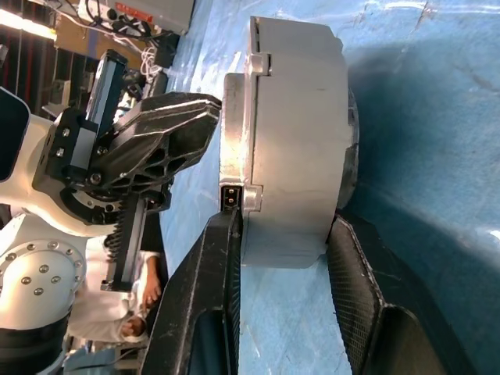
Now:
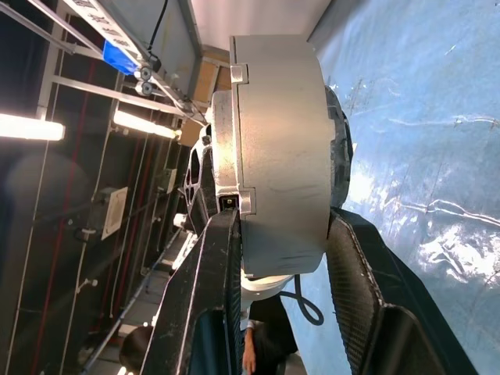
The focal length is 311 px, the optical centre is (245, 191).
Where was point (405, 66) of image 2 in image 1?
out of view
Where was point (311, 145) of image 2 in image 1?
moved
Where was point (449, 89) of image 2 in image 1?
out of view
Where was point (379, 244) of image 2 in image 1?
on the gripper
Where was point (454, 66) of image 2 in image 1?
out of view
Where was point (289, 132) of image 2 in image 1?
moved
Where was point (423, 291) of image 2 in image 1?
on the gripper
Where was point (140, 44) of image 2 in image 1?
out of view
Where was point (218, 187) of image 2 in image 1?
moved
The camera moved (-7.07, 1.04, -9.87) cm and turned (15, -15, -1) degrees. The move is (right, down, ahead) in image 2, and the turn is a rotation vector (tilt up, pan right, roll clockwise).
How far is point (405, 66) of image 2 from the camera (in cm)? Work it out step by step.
Same point in image 1: out of view, so can't triangulate
Depth ≈ 34.3 cm
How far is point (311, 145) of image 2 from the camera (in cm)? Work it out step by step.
Same point in image 1: it moved, so can't triangulate
Depth ≈ 8.6 cm
